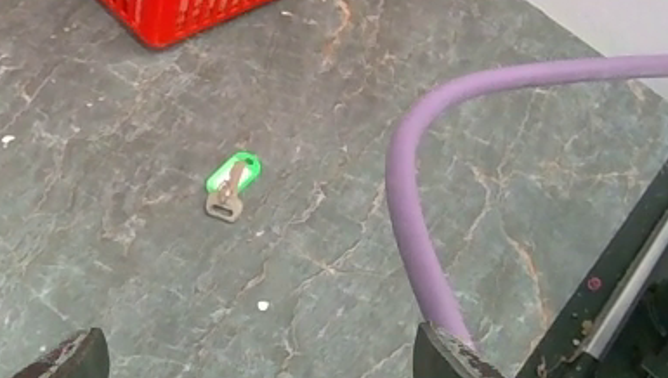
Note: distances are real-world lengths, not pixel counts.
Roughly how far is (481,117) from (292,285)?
251 mm

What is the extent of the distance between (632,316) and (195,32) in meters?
0.39

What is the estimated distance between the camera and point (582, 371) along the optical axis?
51.4 centimetres

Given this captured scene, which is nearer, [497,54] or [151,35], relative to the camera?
[151,35]

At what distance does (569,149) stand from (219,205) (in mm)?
317

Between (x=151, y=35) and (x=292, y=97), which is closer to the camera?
(x=151, y=35)

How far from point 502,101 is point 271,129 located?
219 millimetres

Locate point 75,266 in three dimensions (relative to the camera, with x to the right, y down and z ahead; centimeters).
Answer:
(-15.9, 4.7, 44.6)

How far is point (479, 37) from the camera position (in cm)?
71.6

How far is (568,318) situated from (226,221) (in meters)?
0.26

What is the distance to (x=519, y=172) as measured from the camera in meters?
0.62

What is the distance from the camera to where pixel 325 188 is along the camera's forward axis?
0.55 meters

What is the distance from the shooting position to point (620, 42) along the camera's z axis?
79.3 cm

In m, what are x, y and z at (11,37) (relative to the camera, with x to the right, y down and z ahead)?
(-0.238, -0.112, 0.542)

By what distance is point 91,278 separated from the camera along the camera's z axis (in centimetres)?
44.4

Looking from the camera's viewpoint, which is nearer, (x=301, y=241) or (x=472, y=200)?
(x=301, y=241)

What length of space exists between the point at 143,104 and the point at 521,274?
0.986 feet

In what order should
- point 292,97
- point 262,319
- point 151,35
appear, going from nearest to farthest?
point 262,319
point 151,35
point 292,97

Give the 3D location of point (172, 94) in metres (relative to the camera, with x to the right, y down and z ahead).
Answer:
(-0.121, -0.070, 0.556)

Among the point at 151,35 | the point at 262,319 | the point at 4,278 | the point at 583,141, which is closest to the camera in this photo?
the point at 4,278

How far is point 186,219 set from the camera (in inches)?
19.36

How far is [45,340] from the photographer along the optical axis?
1.348 feet

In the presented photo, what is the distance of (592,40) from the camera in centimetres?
80.6
